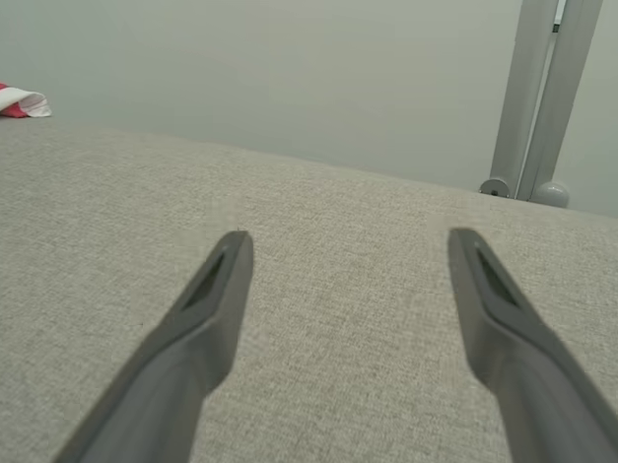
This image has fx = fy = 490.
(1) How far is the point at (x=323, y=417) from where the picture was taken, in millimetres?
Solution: 167
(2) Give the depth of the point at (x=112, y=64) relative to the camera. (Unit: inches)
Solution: 29.4
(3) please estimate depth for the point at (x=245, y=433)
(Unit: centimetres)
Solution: 16.3
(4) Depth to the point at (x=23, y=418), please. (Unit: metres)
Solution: 0.170
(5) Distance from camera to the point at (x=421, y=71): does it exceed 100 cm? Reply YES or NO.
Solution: NO
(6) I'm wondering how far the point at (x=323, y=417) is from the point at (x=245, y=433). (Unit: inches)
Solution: 1.0
